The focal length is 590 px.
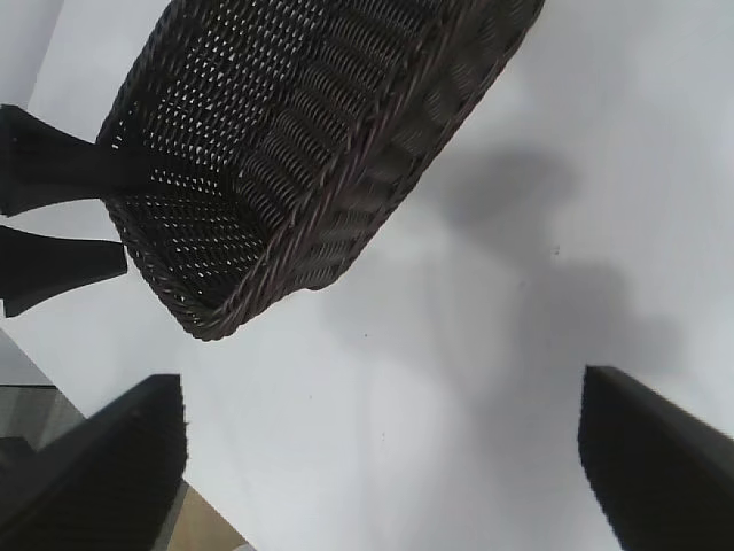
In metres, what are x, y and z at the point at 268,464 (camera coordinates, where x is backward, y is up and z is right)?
(-0.371, -0.127, -0.064)

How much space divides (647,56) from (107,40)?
0.509m

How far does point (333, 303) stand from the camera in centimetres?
36.9

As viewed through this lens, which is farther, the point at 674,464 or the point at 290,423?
the point at 290,423

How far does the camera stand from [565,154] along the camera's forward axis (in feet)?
1.024

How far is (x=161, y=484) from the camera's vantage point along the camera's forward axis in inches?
4.32

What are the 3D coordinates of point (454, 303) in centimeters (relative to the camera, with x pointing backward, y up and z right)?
(-32.5, -2.3, 4.6)

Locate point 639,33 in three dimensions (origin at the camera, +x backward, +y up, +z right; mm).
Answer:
(-307, 118, 139)

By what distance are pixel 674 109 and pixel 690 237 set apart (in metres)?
0.065

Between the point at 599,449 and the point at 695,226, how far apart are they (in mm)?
197

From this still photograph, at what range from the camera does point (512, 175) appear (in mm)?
325

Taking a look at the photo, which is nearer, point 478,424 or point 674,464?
point 674,464

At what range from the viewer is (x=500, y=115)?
338 millimetres

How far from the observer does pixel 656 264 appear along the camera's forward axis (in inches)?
10.86

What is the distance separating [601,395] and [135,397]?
0.280ft

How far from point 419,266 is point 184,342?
201 mm

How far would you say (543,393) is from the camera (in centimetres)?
28.9

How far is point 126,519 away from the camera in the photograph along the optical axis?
0.097 metres

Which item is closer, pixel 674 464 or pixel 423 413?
pixel 674 464

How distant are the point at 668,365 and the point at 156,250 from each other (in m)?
0.278

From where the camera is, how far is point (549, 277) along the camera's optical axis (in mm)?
301
